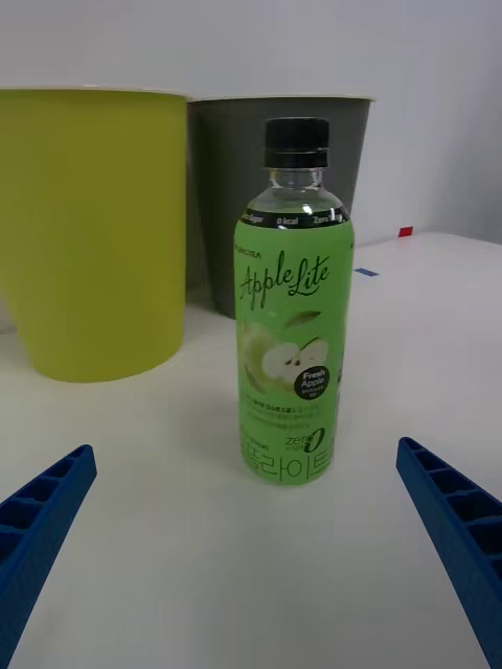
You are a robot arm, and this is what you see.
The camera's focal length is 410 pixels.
Q: Depth estimate for the point at <429, 21>, please.
A: About 63.6 cm from the camera.
Q: Okay, the point at <288, 183> versus the point at <383, 399>: which one's closer to the camera?
A: The point at <288, 183>, it seems.
Q: Next: depth of the point at <290, 414> minus depth of the point at <294, 652>.
A: It's 5.8 cm deeper.
Q: If I'm looking through this camera, how far away is the point at <199, 136>?
A: About 40.1 cm.
